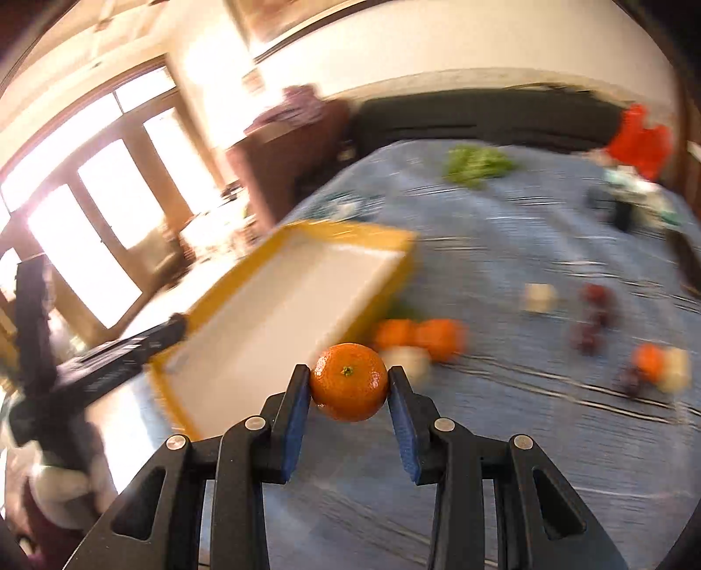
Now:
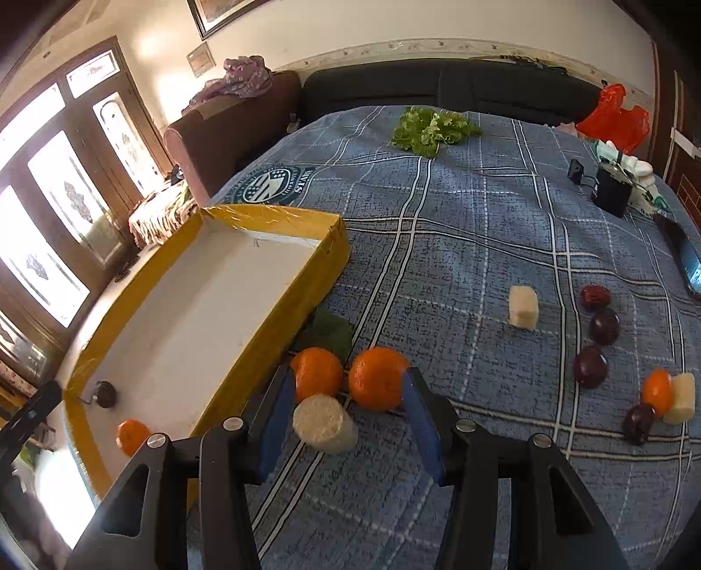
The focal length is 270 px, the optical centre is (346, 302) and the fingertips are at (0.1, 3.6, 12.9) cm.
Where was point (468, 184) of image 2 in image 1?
[504, 212]
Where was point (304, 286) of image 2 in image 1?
[383, 284]
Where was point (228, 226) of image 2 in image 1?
[312, 239]
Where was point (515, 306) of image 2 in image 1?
[533, 297]
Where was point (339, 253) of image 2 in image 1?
[409, 261]
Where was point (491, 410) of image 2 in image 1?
[516, 366]
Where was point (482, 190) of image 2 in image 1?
[515, 216]
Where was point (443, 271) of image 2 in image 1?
[483, 275]
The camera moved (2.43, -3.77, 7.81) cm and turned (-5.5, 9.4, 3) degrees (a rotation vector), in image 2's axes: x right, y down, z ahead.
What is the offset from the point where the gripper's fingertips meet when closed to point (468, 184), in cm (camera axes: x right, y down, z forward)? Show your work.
Same point in image 1: (504, 212)
Lens distortion: too large to triangulate
Depth ≈ 25.8 cm
Right of the camera ≈ 13.6 cm
Down from the camera ≈ -13.2 cm
From the fingertips = (right, down, depth) − fingertips = (13.6, -13.2, 25.8) − (0.1, 3.6, 12.9) = (13.5, -16.8, 12.9) cm
If I closed now, would that point be between the fingertips? no
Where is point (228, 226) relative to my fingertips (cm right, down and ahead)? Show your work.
Same point in image 1: (312, 239)
Lens distortion: too large to triangulate
Depth ≈ 30.9 cm
Right of the camera ≈ -15.0 cm
Down from the camera ≈ -9.7 cm
From the fingertips = (right, down, depth) − fingertips = (-15.0, -9.7, 30.9) − (0.1, 3.6, 12.9) = (-15.1, -13.3, 18.0) cm
If I closed now, would that point be between the fingertips? no
